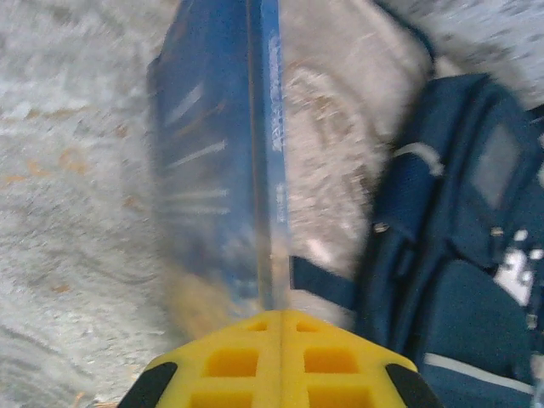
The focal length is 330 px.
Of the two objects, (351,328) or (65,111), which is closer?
(65,111)

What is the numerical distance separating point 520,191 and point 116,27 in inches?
18.33

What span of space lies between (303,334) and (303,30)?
0.927 ft

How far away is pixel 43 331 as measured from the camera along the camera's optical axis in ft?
0.62

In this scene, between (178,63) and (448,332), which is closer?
(178,63)

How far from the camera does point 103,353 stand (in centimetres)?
20.6

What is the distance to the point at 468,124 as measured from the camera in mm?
338

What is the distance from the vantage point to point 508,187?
394 millimetres

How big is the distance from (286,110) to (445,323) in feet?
0.81

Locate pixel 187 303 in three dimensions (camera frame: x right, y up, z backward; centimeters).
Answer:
(-4.8, -5.8, -19.4)

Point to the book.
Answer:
(212, 170)

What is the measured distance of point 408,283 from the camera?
309 mm

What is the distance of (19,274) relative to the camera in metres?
0.18

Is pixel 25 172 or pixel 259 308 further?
pixel 25 172

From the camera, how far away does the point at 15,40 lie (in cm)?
18.2

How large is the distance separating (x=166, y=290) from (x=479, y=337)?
0.33 meters

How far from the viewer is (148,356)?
0.22 meters

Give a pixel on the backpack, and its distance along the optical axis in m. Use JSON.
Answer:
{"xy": [458, 271], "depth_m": 0.327}

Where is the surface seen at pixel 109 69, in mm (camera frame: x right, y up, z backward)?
(-101, 85, -208)
